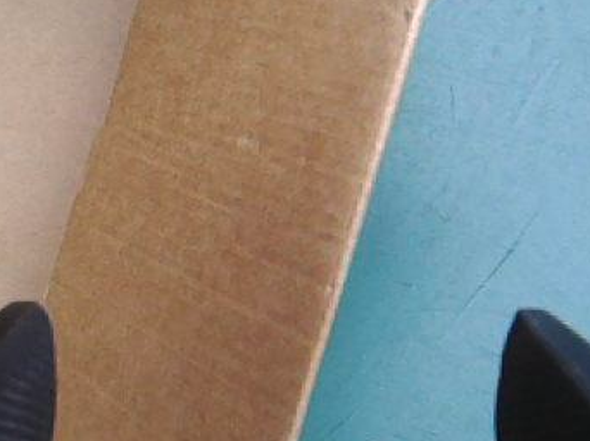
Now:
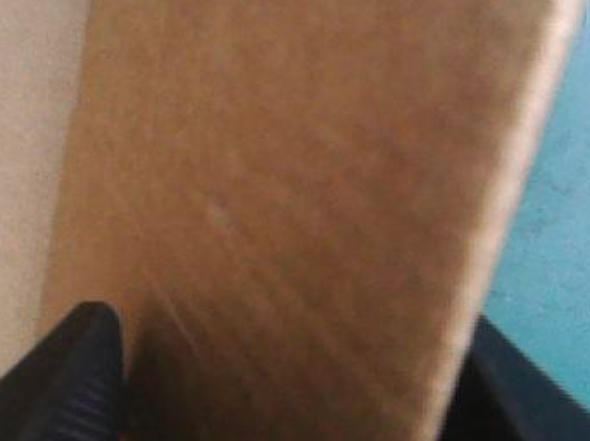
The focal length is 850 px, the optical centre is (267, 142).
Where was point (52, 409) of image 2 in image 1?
on the gripper
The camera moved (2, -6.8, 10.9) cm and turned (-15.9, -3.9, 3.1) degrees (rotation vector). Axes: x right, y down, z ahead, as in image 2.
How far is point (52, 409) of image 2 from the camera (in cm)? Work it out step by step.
Same point in image 1: it moves with the camera, so can't triangulate
Depth by eye ≈ 8.9 cm
